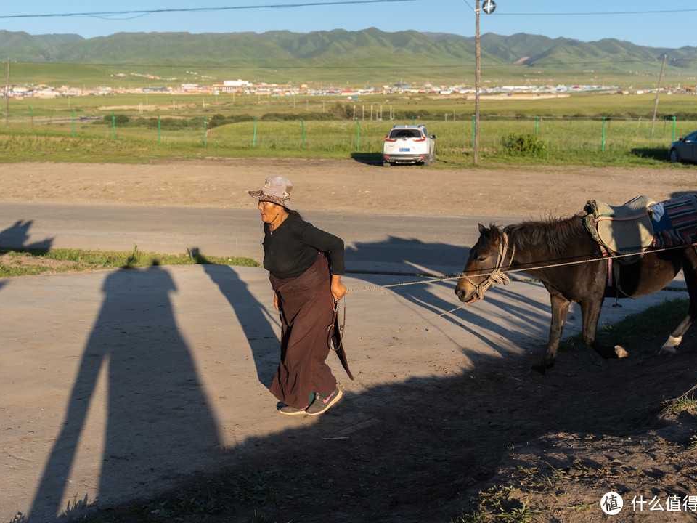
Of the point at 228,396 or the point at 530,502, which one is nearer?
the point at 530,502

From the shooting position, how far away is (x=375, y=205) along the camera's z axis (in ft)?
64.9

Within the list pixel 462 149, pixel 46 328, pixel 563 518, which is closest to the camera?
pixel 563 518

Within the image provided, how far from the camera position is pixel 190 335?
7.55 m

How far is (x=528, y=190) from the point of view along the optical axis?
21.7m

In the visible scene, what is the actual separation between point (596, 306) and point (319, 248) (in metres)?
2.92

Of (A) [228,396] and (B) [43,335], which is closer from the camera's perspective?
(A) [228,396]

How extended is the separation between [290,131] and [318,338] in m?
50.2

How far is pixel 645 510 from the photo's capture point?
129 inches

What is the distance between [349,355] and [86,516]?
3.68m

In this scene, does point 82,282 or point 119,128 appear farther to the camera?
point 119,128

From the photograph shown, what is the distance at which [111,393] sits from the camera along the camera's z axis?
5754 millimetres

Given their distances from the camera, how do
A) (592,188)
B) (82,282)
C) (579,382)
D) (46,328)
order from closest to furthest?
(579,382) < (46,328) < (82,282) < (592,188)

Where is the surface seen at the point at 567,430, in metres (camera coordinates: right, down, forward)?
(1.60, 1.23, 4.89)

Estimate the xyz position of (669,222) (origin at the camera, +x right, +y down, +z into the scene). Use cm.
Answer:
(321, -39, 672)

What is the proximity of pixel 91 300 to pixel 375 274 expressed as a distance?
15.1 feet

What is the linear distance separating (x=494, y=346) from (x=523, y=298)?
228 centimetres

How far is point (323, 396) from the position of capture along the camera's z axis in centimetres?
567

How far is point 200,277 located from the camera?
10.8 metres

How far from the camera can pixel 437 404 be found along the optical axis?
5.96m

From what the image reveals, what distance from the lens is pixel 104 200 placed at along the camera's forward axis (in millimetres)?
20610

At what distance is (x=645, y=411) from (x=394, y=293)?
536 centimetres

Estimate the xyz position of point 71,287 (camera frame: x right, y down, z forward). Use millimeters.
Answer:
(-4176, 389, 9906)
